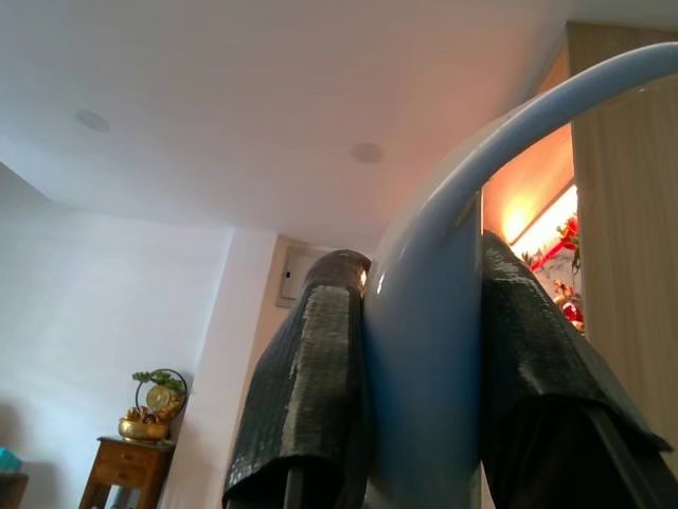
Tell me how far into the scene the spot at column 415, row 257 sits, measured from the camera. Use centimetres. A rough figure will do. 7
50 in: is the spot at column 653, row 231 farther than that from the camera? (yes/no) No
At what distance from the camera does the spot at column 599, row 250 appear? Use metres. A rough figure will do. 0.93
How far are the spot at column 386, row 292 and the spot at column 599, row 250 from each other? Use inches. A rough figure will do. 40
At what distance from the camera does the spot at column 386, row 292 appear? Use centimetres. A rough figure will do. 7
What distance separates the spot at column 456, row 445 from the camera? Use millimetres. 67
